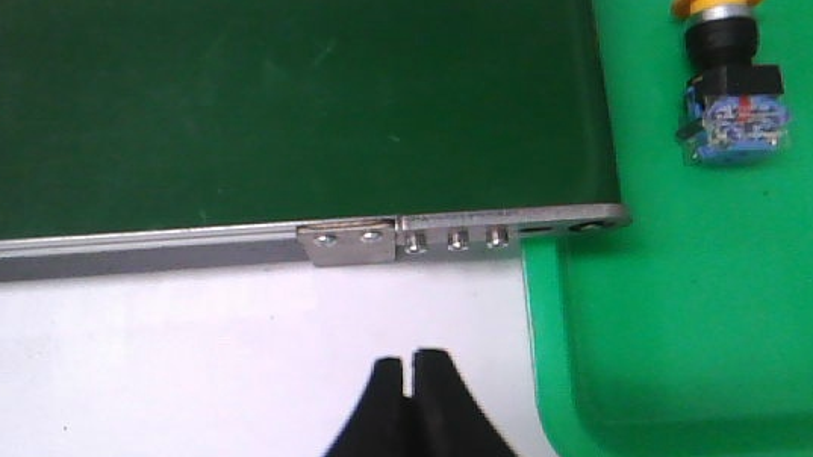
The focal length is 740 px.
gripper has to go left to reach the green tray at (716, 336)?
Nope.
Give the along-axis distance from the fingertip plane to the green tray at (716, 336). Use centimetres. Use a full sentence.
Only counting the approach direction, the green tray at (716, 336) is forward of the fingertip plane by 17.3 centimetres.
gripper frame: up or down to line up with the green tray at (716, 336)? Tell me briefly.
Shift down.
